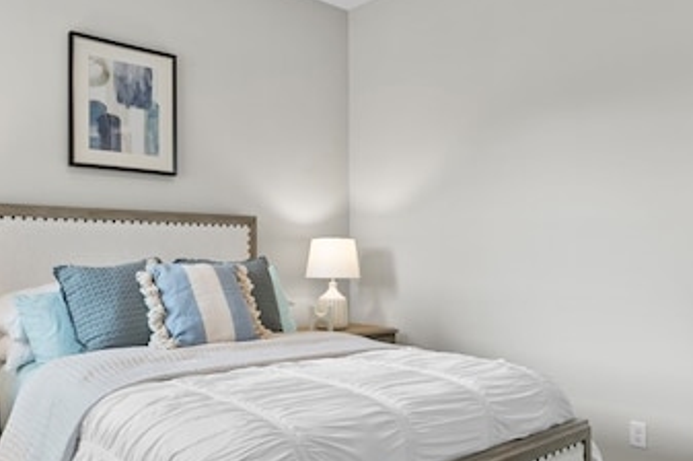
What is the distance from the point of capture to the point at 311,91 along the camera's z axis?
173 inches

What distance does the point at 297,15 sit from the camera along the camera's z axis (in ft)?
14.2

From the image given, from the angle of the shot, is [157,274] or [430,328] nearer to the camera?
[157,274]

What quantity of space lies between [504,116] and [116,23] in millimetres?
2204

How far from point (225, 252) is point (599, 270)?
205 centimetres

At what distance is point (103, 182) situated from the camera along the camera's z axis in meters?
3.36

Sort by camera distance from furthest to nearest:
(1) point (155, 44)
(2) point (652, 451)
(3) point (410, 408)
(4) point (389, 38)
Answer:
(4) point (389, 38), (1) point (155, 44), (2) point (652, 451), (3) point (410, 408)

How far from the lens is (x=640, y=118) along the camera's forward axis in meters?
3.16

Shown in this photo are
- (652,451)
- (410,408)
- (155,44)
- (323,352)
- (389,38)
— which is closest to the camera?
(410,408)

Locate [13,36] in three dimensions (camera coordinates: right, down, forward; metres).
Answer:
(-1.63, -0.94, 3.06)

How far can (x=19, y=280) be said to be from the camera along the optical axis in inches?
115

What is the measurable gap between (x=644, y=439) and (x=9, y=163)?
3335 millimetres

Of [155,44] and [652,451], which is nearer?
[652,451]

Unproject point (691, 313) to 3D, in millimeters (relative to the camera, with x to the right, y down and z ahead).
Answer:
(1543, 380, 2930)

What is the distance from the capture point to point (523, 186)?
11.8ft

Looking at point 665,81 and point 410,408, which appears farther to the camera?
point 665,81

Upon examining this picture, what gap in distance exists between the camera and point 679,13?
9.99ft

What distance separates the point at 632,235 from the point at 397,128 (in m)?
1.69

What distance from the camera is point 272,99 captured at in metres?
4.17

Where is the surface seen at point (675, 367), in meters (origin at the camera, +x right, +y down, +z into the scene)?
(1.50, 0.63, 2.98)

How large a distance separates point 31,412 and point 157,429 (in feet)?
2.66

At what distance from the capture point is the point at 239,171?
13.0ft

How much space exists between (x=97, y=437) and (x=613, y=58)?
2.91 metres
